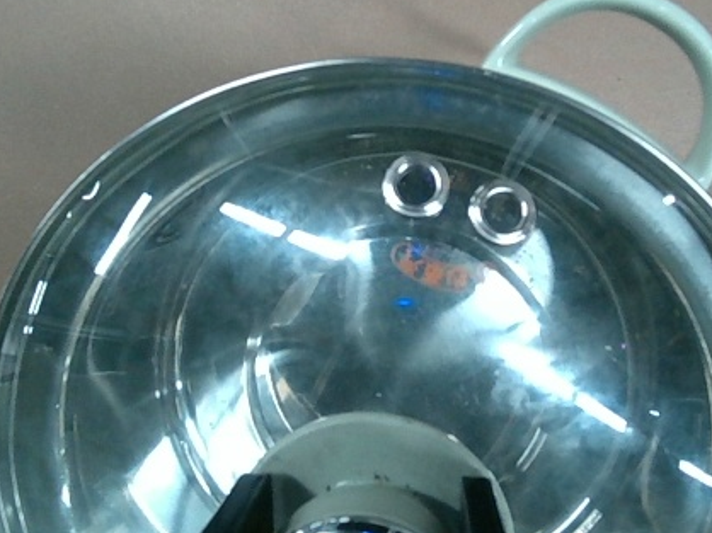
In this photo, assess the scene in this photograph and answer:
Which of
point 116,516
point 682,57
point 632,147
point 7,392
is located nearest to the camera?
point 632,147

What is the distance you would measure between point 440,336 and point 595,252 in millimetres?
56

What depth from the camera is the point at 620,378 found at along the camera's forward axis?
0.200 metres

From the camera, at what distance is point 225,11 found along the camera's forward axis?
0.304 metres

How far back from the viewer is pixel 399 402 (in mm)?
219

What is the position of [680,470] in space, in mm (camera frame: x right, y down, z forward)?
(99, 63, 192)

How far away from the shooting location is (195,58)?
0.310 meters

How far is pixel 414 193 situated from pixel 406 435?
0.072 meters

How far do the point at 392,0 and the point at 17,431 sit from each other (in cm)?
22.4

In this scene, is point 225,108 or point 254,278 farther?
point 254,278

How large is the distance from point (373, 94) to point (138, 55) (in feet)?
0.598

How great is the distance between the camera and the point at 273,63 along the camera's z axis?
0.306 m

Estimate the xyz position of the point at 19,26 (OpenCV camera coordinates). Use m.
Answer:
(-0.154, -0.110, 0.317)

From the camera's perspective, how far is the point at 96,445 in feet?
0.702

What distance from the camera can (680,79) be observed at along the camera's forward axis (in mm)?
285

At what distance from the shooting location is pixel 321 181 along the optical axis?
0.194 metres

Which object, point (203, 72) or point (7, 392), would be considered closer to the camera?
point (7, 392)

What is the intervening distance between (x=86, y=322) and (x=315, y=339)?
6.9 cm

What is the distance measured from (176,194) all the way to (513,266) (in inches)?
4.00

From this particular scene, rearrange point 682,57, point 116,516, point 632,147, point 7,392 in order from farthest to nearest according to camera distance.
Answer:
point 682,57 → point 116,516 → point 7,392 → point 632,147

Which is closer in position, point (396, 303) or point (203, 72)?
point (396, 303)

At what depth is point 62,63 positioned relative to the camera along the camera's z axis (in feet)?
1.042

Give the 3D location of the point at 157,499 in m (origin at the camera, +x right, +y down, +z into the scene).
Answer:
(-0.066, 0.078, 0.223)
